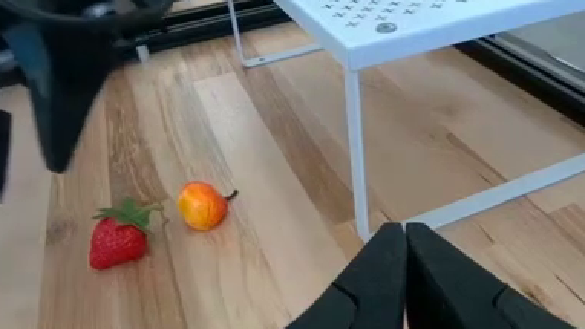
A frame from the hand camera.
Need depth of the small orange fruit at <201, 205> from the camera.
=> 337 mm or so.
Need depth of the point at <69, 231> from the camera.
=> 367 mm or so.
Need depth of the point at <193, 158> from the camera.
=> 419 mm or so.
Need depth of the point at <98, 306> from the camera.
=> 307 mm or so.
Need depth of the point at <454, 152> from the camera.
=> 375 mm or so.
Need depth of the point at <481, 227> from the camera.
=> 307 mm or so.
